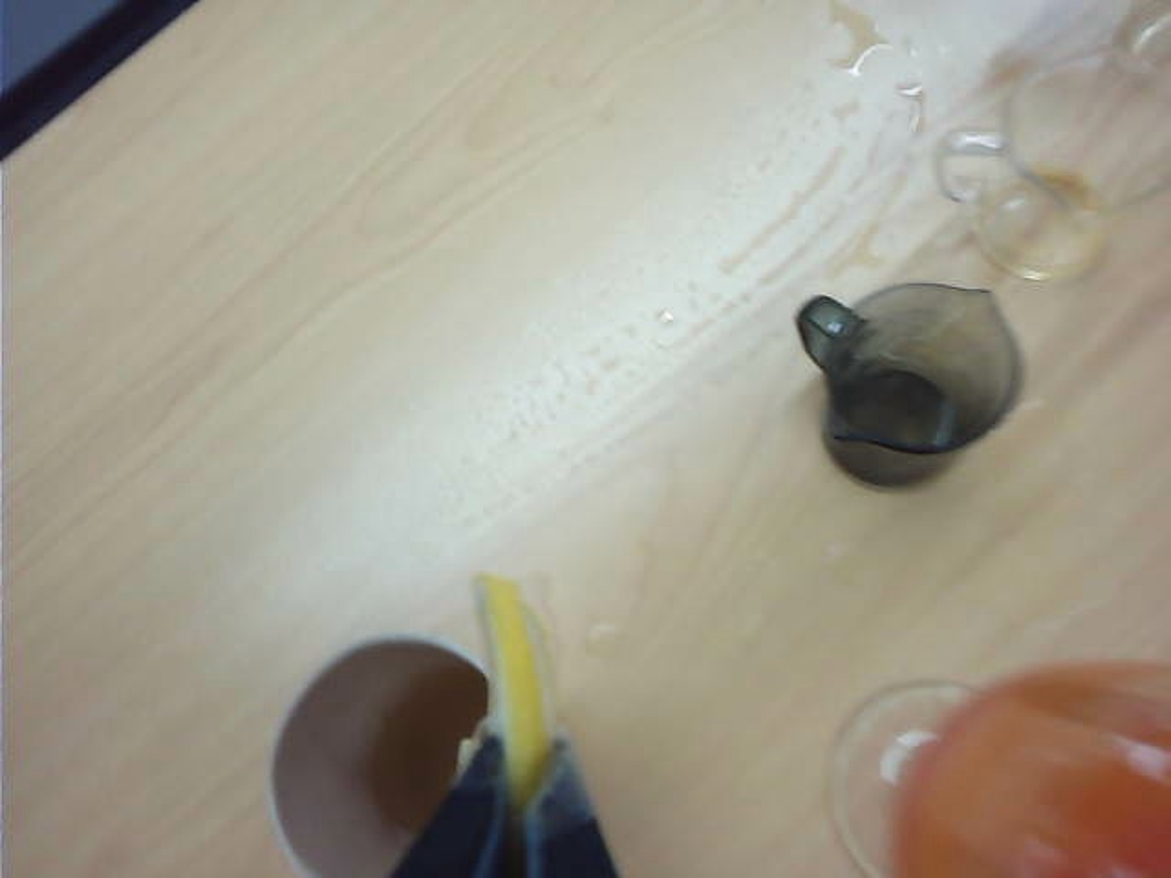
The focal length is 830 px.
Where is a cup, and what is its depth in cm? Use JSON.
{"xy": [1080, 145], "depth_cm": 34.5}
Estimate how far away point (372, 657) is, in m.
0.243
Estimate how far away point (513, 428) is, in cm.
35.1
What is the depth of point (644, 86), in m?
0.390
